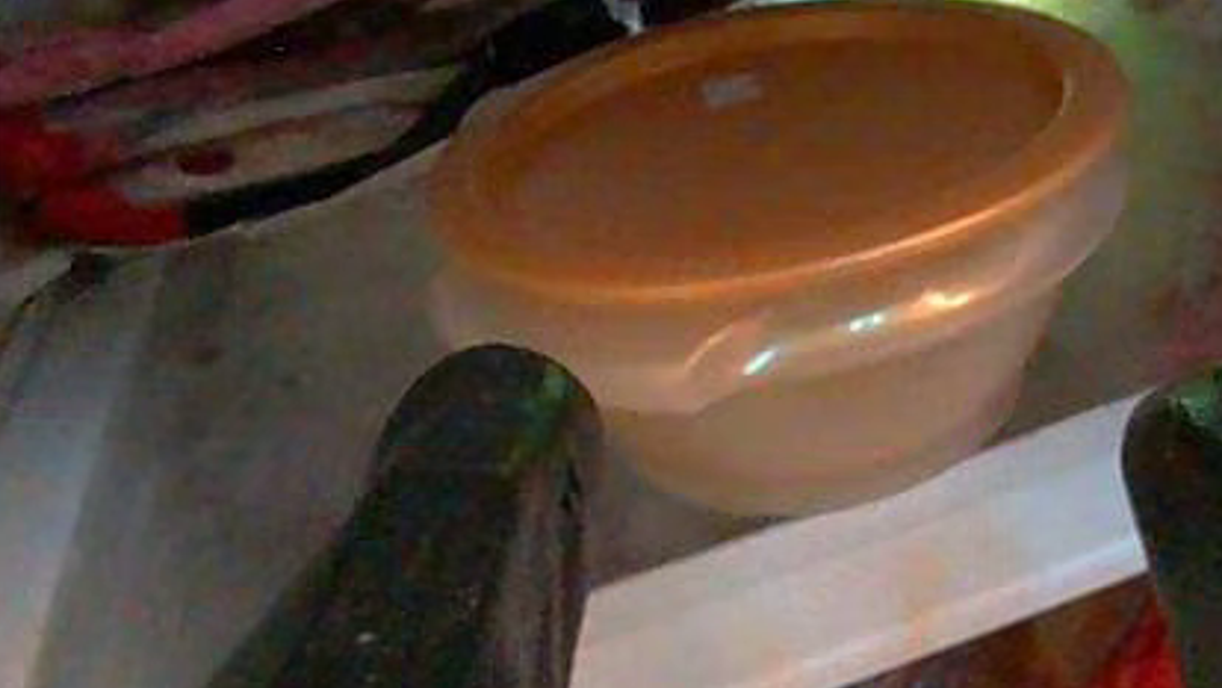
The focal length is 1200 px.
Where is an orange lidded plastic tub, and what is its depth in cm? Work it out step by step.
Position in the image: (771, 249)
Edges: (436, 268), (1094, 248)
Apparent size = √((1094 - 436)² + (268 - 248)²) = 658 px
Physical size ≈ 11.1 cm
Depth = focal length × physical size / apparent size = 1200 × 11.1 / 658 = 20.2 cm
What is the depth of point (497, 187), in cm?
22.7
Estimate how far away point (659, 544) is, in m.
0.20
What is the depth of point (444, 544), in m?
0.07
